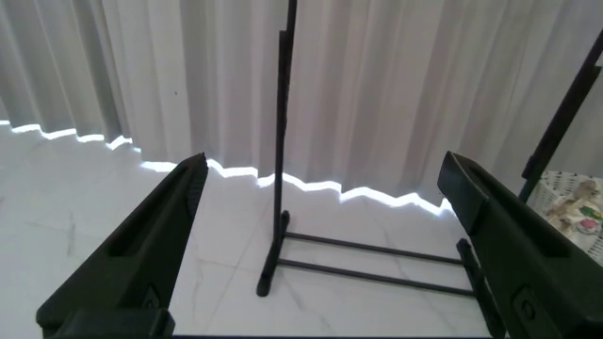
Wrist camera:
The distance between the camera and the surface at x=253, y=70 comes out to 1.39 meters.
Between the surface at x=552, y=26 and the surface at x=140, y=169, the greater distance from the camera belongs to the surface at x=140, y=169.
The surface at x=548, y=174 lies at roughly 0.88 meters from the camera.
Along the camera's viewing axis, the surface at x=340, y=238 is 1.20 meters out.
From the lens, the surface at x=453, y=127 is about 1.32 meters away.
The camera sees the surface at x=213, y=110 at a depth of 1.52 meters.
